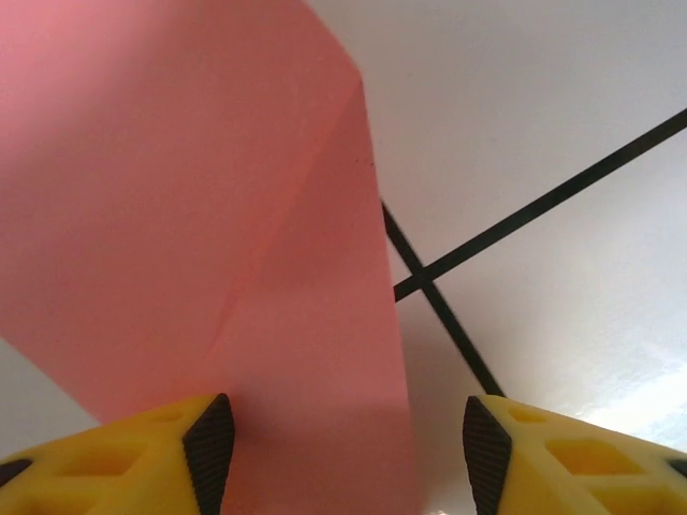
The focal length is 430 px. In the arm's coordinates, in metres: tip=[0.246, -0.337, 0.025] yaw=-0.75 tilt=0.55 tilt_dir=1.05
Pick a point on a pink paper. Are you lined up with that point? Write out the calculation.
Pink paper: pixel (193, 215)
Going straight down, the gripper lands at: (356, 394)
Error right in the image: about -0.046 m
Error up in the image: about 0.049 m
Image right, in the arm's axes = (cos(yaw), sin(yaw)) = (cos(-0.75), sin(-0.75)) = (0.732, -0.682)
Image up, in the arm's axes = (-sin(yaw), cos(yaw)) = (0.682, 0.732)
Move = error right * image right + error up * image up = -0.046 * (0.732, -0.682) + 0.049 * (0.682, 0.732) = (0.000, 0.067) m
Target = tip + move = (0.246, -0.337) + (0.000, 0.067) = (0.246, -0.270) m
Length of the move = sqrt(0.000^2 + 0.067^2) = 0.067 m
Lined up (within 0.02 m)? 0.067 >= 0.02, so no
